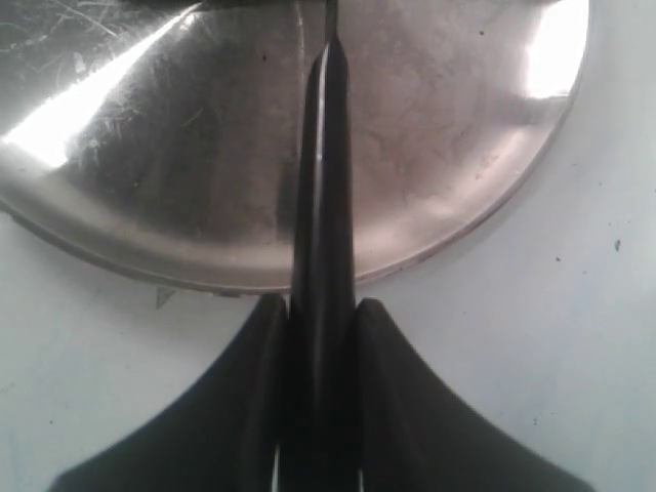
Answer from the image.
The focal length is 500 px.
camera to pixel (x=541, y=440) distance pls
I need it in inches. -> 7.3
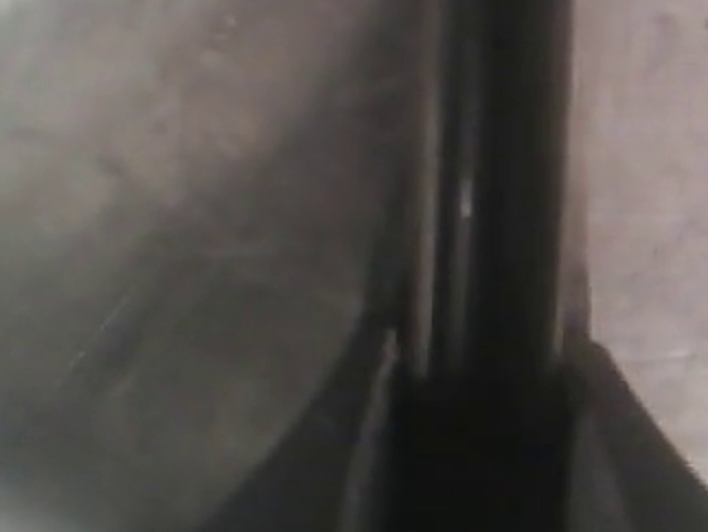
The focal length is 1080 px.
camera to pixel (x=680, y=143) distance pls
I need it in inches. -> 4.5
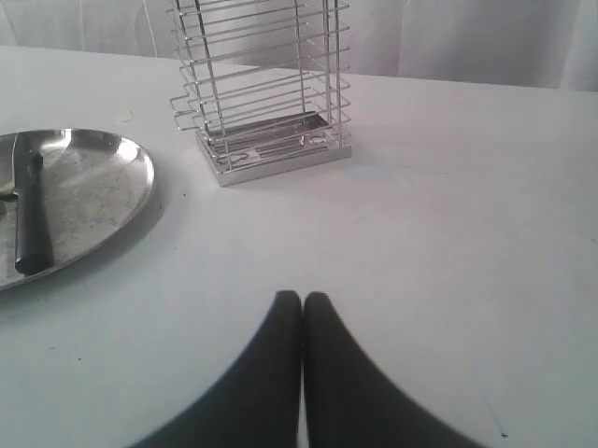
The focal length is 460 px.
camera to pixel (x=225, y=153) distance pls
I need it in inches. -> 20.3
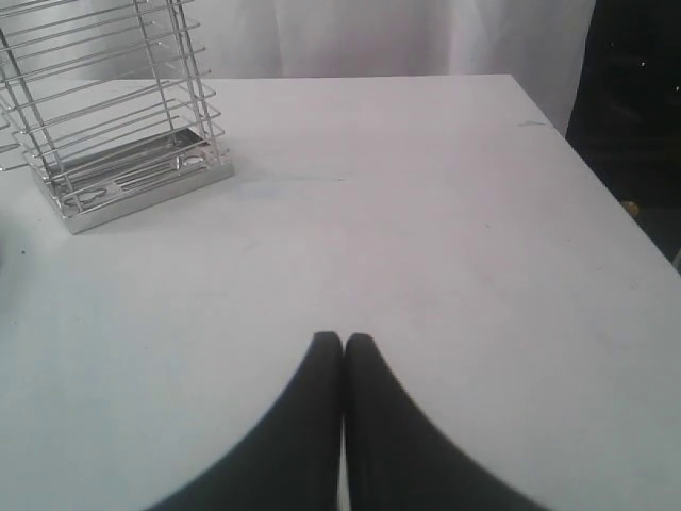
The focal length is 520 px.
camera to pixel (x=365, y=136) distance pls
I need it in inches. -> 22.5
